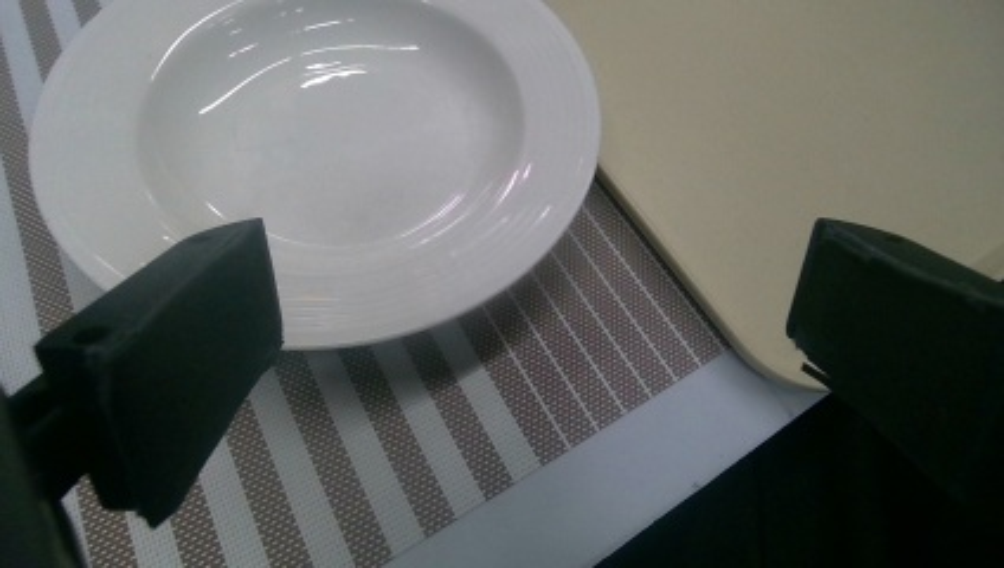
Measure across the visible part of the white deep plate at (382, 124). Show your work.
Real span ≈ 20.0 cm
Opposite edges: (31, 173), (593, 173)
Span in the image = 593 - 31 = 562 px
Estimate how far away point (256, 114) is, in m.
0.229
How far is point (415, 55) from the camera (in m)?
0.249
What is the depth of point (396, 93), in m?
0.242
